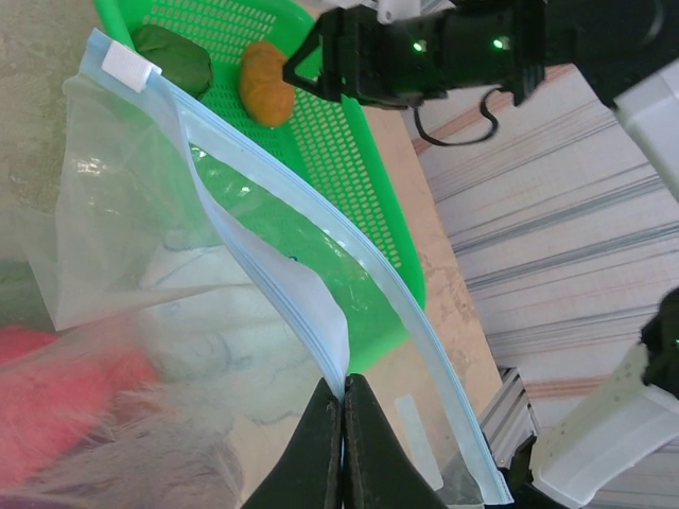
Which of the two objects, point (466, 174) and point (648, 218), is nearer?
point (648, 218)

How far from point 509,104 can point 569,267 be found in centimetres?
30.0

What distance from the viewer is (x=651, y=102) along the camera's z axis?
0.232m

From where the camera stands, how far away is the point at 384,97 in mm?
327

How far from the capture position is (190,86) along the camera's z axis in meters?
0.364

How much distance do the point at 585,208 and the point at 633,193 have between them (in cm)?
6.9

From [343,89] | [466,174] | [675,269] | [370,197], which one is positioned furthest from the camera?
[466,174]

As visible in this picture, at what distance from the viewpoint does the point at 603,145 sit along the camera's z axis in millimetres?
643

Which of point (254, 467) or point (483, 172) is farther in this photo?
point (483, 172)

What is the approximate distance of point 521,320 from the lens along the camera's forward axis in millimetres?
770

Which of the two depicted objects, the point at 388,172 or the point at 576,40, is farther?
the point at 388,172

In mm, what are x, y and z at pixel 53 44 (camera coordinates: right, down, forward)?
(-235, -173, 341)

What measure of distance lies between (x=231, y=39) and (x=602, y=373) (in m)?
0.764

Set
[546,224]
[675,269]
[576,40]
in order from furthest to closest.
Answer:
[546,224] > [675,269] > [576,40]

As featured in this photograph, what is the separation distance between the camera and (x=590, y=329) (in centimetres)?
70.2

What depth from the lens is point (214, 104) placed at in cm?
44.4

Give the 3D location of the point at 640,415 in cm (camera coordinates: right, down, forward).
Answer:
(27.0, 14.5, 36.2)

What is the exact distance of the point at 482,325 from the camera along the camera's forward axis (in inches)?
32.19

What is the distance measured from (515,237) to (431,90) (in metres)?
0.516

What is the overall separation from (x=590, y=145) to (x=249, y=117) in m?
0.537

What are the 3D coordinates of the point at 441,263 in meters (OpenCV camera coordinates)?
(0.181, 0.020, 0.704)

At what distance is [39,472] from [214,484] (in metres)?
0.120

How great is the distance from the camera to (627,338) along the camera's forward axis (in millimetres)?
670
